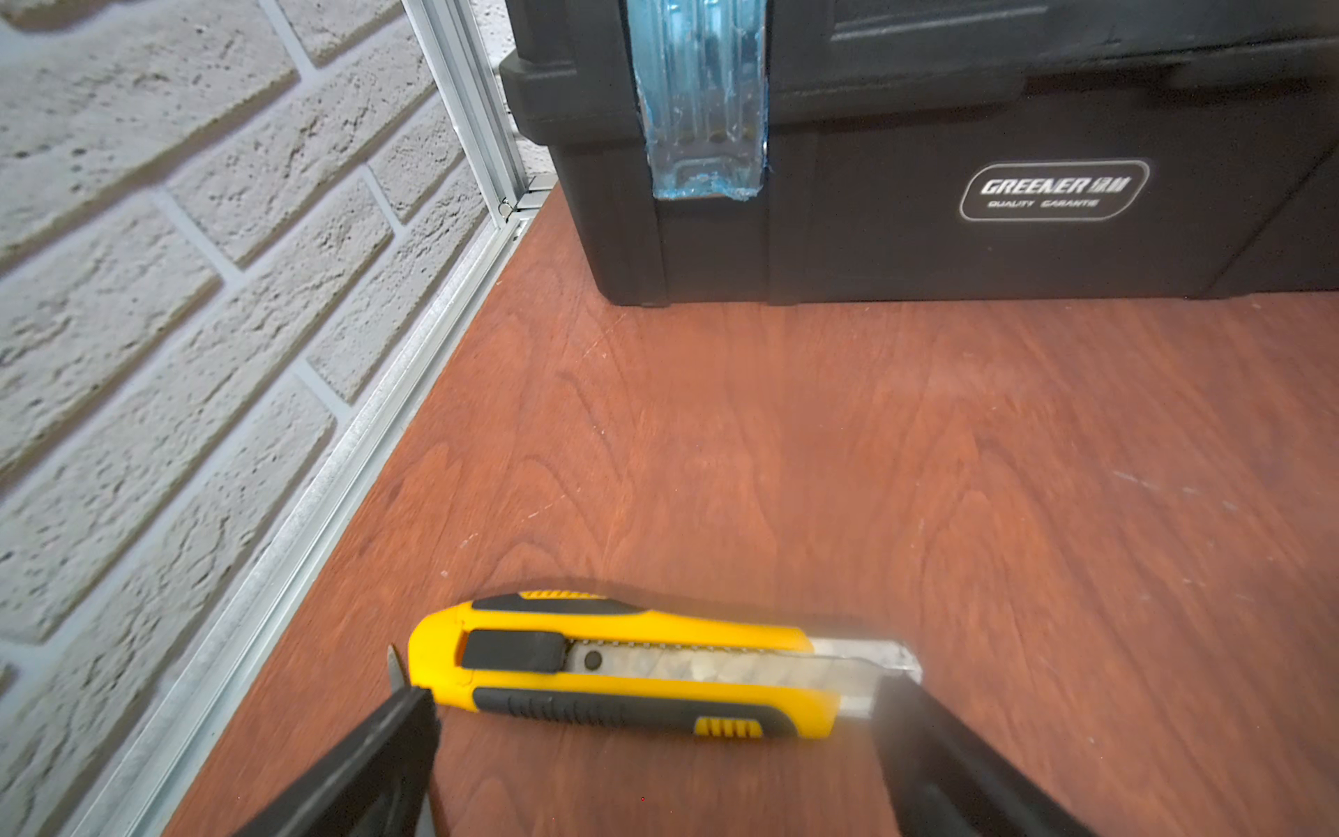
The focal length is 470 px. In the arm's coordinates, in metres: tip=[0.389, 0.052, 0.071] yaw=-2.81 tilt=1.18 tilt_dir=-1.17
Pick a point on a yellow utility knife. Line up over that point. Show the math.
Yellow utility knife: at (639, 663)
Where the gripper would land: (688, 733)
Gap right in the image ≈ -0.014 m
Gap up in the image ≈ 0.017 m
Image right, in the arm's axes = (cos(yaw), sin(yaw)) = (cos(-2.81), sin(-2.81)) = (-0.946, -0.326)
Image up, in the arm's axes = (-sin(yaw), cos(yaw)) = (0.326, -0.946)
Move = gap right * image right + gap up * image up = -0.014 * (-0.946, -0.326) + 0.017 * (0.326, -0.946) = (0.019, -0.012) m
New position = tip + move = (0.389, 0.052) + (0.019, -0.012) = (0.408, 0.040) m
Length of the move = sqrt(0.019^2 + (-0.012)^2) = 0.022 m
Lined up already (within 0.02 m)? 0.022 >= 0.02, so no
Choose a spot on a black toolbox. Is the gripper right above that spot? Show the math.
Black toolbox: at (943, 181)
Where the gripper would land: (688, 733)
Gap right in the image ≈ 0.112 m
Gap up in the image ≈ 0.163 m
Image right, in the arm's axes = (cos(yaw), sin(yaw)) = (cos(-2.81), sin(-2.81)) = (-0.946, -0.326)
Image up, in the arm's axes = (-sin(yaw), cos(yaw)) = (0.326, -0.946)
Move = gap right * image right + gap up * image up = 0.112 * (-0.946, -0.326) + 0.163 * (0.326, -0.946) = (-0.053, -0.191) m
New position = tip + move = (0.389, 0.052) + (-0.053, -0.191) = (0.336, -0.139) m
Length of the move = sqrt((-0.053)^2 + (-0.191)^2) = 0.198 m
Lined up (within 0.02 m)? 0.198 >= 0.02, so no
